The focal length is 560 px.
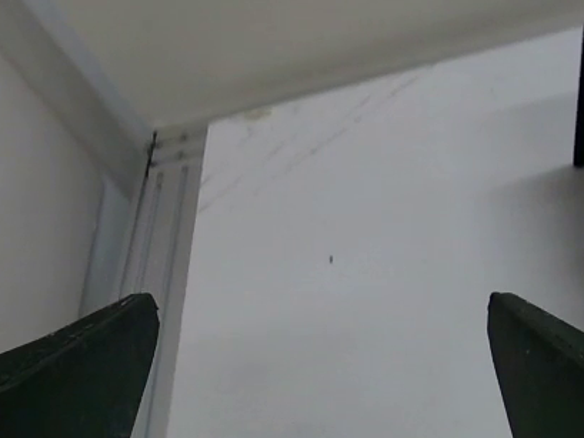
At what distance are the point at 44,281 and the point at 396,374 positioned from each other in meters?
0.346

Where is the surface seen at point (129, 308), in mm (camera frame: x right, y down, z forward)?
(-39, 22, 138)

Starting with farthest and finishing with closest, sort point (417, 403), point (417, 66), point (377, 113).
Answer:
point (417, 66) > point (377, 113) > point (417, 403)

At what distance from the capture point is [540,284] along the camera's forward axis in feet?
1.238

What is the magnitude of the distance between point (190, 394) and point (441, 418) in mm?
188

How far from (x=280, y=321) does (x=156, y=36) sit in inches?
12.88

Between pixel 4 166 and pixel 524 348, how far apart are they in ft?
1.684

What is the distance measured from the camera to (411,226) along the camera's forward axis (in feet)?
1.465

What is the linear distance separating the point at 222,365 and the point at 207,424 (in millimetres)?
45

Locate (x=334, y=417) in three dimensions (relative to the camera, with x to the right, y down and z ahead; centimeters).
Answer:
(2.9, 13.4, 37.1)

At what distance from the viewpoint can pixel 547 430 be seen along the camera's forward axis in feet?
0.337

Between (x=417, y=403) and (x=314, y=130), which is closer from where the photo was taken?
(x=417, y=403)

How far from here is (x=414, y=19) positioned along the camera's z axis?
56.1 cm

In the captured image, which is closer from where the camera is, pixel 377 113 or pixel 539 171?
pixel 539 171

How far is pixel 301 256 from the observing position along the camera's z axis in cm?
46.7

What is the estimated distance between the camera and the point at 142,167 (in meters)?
0.651

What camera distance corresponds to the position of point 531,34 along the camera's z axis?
0.554m

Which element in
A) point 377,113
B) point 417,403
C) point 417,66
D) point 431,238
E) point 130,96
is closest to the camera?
point 417,403

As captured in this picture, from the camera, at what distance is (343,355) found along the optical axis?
1.302 ft

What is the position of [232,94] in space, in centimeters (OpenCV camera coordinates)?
(-6.5, -13.8, 63.6)

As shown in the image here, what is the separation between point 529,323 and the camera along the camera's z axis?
11.3cm

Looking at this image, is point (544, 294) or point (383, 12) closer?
point (544, 294)

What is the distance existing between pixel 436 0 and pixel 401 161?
0.581 ft
